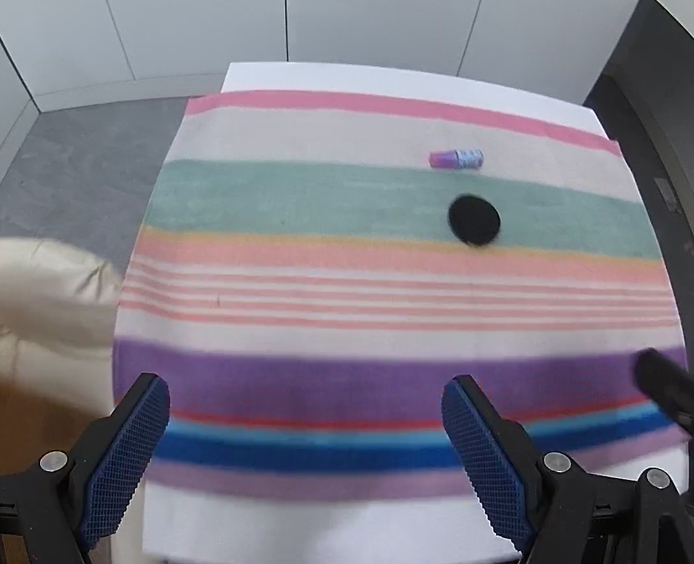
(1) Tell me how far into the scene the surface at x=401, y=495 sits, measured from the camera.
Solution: 26.7 cm
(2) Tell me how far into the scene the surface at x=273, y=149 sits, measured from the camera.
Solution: 38.6 cm
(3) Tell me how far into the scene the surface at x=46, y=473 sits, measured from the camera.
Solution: 5.9 cm
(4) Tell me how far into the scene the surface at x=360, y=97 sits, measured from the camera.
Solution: 43.2 cm
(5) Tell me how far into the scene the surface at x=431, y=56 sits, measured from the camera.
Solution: 92.3 cm
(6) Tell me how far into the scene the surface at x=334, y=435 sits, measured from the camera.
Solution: 28.1 cm
